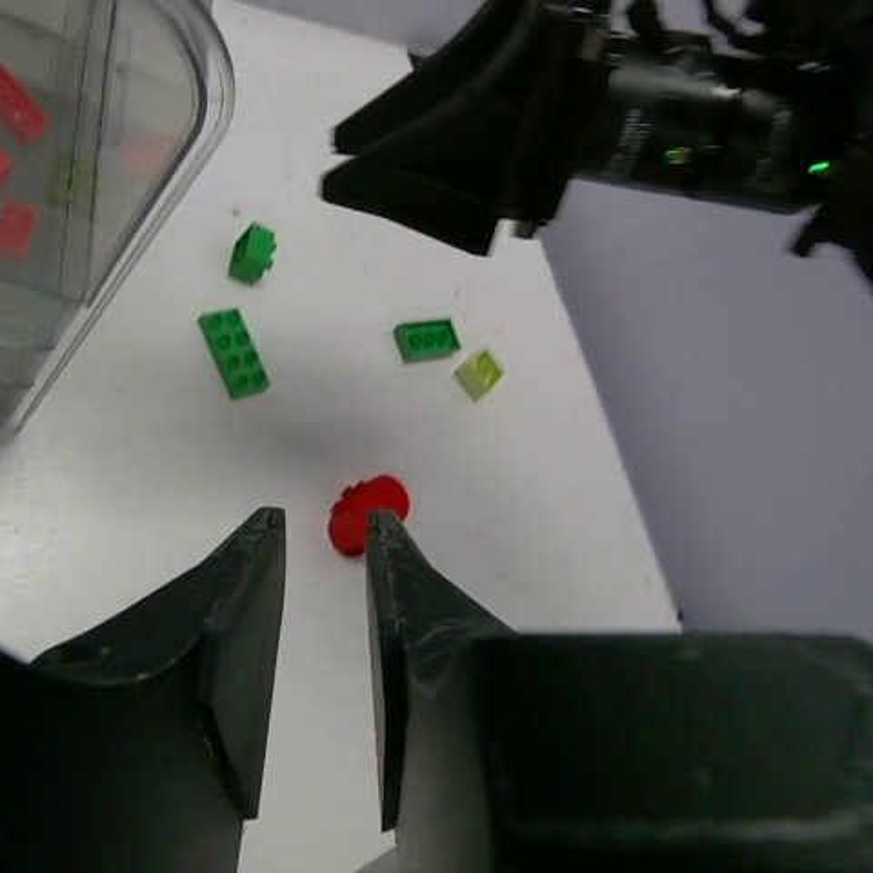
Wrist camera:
distance gripper fingertips→the small red lego @ (2, 99)? (in inches)
About 15.0 inches.
distance gripper fingertips→the green brick @ (224, 328)? (in inches)
About 15.4 inches.
